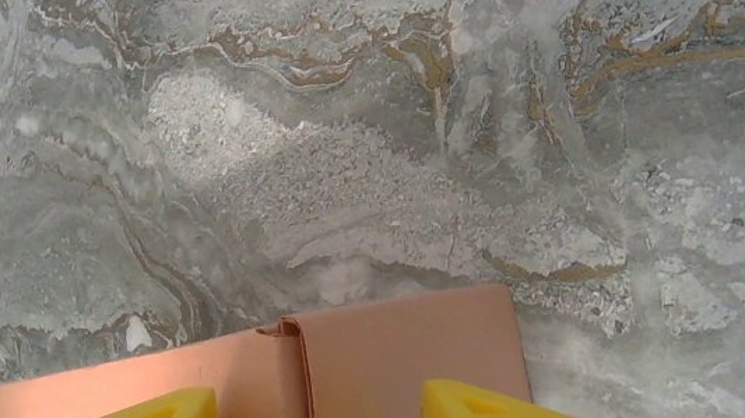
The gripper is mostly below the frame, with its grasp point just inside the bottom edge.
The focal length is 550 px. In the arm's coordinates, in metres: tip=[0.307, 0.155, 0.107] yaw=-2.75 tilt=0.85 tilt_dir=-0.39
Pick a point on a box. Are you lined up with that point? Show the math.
Box: pixel (396, 386)
Where the gripper would land if it went straight down: (321, 410)
Offset right in the picture: about 0.001 m
Offset up in the picture: about 0.000 m
Picture right, in the arm's axes = (cos(yaw), sin(yaw)) = (cos(-2.75), sin(-2.75)) = (-0.924, -0.382)
Picture up, in the arm's axes = (-sin(yaw), cos(yaw)) = (0.382, -0.924)
Move = offset right * picture right + offset up * picture up = 0.001 * (-0.924, -0.382) + 0.000 * (0.382, -0.924) = (-0.001, 0.000) m
Goal = tip + move = (0.307, 0.155) + (-0.001, 0.000) = (0.306, 0.155) m
Distance to move = sqrt((-0.001)^2 + 0.000^2) = 0.001 m
Lined up (within 0.02 m)? 0.001 < 0.02, so yes
